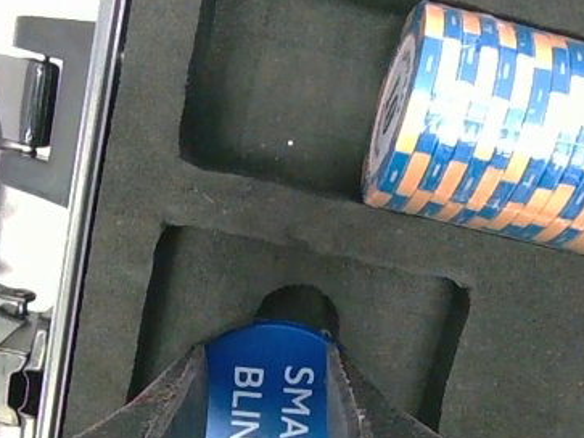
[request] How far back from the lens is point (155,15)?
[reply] 12.3cm
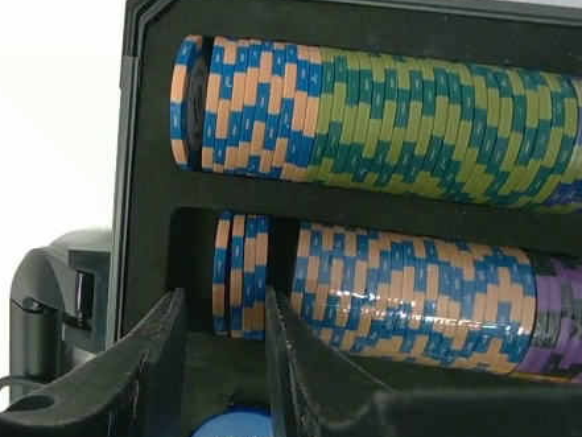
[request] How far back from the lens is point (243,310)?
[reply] 15.2cm
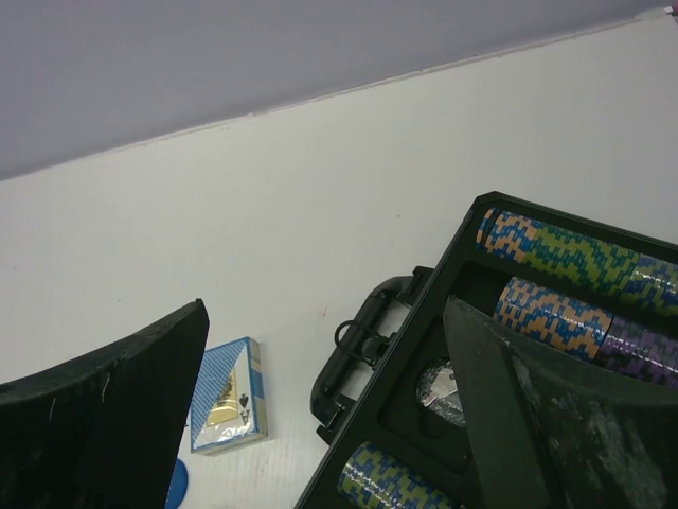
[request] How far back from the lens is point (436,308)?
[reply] 32.1cm
